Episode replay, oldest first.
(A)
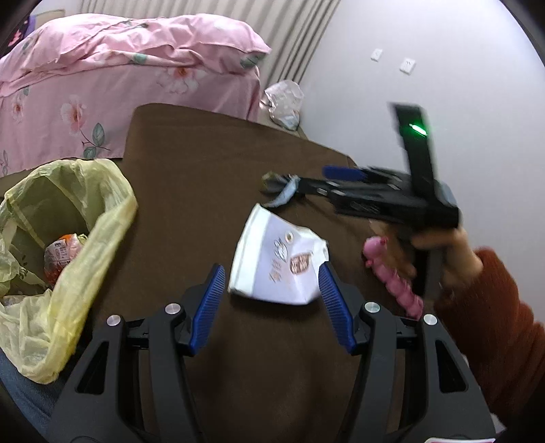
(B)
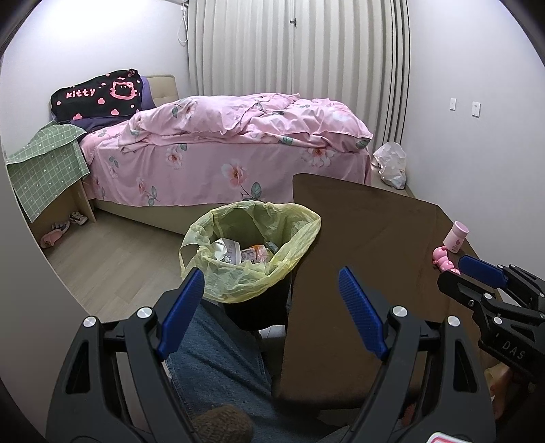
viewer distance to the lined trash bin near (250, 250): 49.7 cm
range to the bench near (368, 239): 38.7 cm
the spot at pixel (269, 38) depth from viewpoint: 177.0 cm
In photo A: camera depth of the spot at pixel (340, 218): 30.6 cm
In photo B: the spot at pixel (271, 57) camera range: 191.3 cm
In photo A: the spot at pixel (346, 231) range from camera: 29.1 cm
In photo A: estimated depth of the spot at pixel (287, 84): 163.1 cm
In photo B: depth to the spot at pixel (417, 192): 153.2 cm
